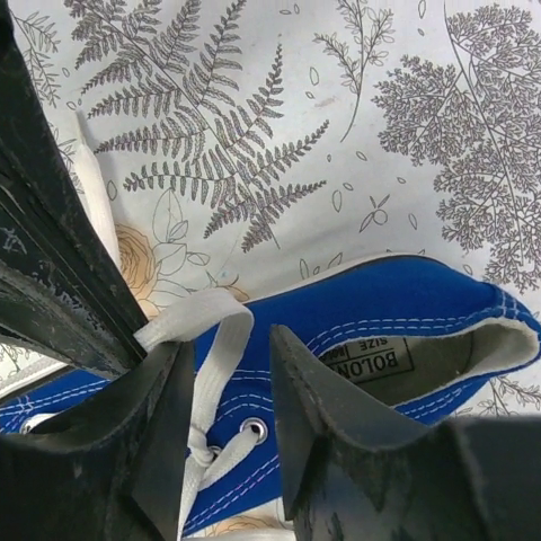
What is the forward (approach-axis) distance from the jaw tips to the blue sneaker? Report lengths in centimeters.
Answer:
0.9 cm
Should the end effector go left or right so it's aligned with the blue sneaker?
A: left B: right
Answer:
B
